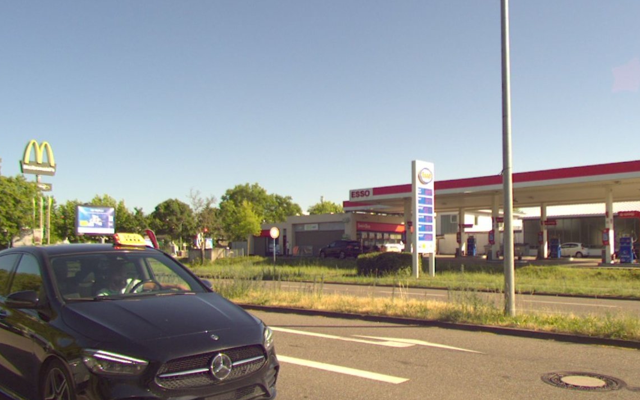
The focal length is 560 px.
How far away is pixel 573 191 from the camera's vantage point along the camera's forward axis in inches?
1521

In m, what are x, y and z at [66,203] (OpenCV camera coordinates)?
(-35.07, 0.61, 80.48)

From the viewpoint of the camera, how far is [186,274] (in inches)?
229

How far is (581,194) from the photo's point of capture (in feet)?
131

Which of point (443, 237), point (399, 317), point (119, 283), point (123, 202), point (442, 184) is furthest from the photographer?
point (123, 202)

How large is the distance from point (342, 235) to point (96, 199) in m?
35.1

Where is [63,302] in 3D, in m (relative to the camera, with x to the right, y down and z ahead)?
(-2.12, 0.83, 4.75)

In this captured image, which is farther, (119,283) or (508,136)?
(508,136)

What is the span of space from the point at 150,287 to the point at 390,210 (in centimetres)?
4882

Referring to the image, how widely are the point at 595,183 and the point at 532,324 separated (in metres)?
28.7

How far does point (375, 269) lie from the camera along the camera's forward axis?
32411 millimetres

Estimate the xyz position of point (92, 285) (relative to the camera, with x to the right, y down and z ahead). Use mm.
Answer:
(-2792, 1038, 7077)

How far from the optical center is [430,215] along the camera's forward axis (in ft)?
104

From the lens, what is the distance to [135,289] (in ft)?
21.0

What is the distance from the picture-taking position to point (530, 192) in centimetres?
3836

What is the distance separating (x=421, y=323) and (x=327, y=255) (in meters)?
39.0

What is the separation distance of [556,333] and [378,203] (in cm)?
3873

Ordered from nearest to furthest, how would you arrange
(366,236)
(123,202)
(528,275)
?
(528,275)
(366,236)
(123,202)

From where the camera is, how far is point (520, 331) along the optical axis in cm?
865

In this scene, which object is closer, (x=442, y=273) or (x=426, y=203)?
(x=426, y=203)

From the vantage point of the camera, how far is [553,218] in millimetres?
56586

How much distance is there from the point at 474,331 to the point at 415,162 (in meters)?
22.5
